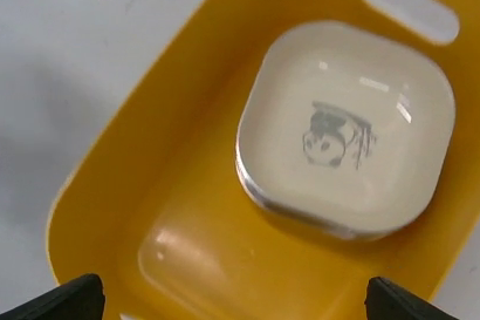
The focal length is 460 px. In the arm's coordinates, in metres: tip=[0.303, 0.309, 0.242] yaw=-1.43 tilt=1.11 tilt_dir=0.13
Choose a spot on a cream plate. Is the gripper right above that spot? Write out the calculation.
Cream plate: pixel (345, 126)
Spot straight below the gripper: (241, 317)
Error right in the image ≈ 0.081 m
Error up in the image ≈ 0.144 m
Image right, in the arm's axes = (cos(yaw), sin(yaw)) = (cos(-1.43), sin(-1.43)) = (0.140, -0.990)
Image up, in the arm's axes = (-sin(yaw), cos(yaw)) = (0.990, 0.140)
Move = error right × image right + error up × image up = 0.081 × (0.140, -0.990) + 0.144 × (0.990, 0.140) = (0.154, -0.060) m
Goal = tip + move = (0.303, 0.309) + (0.154, -0.060) = (0.457, 0.249) m
Distance to move = √(0.154² + (-0.060)²) = 0.165 m
Lined up (within 0.02 m)? 0.165 ≥ 0.02, so no
